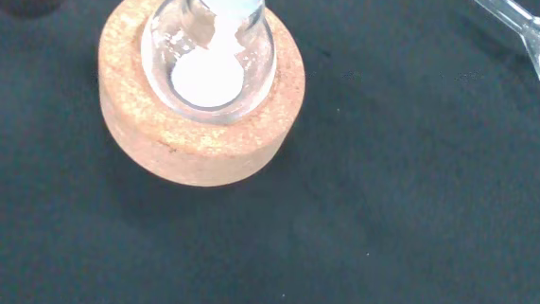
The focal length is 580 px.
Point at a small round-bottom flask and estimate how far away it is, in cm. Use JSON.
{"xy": [206, 43], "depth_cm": 19.8}
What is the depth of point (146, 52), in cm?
21.1
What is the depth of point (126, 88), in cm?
20.8
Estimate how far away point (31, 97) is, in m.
0.227
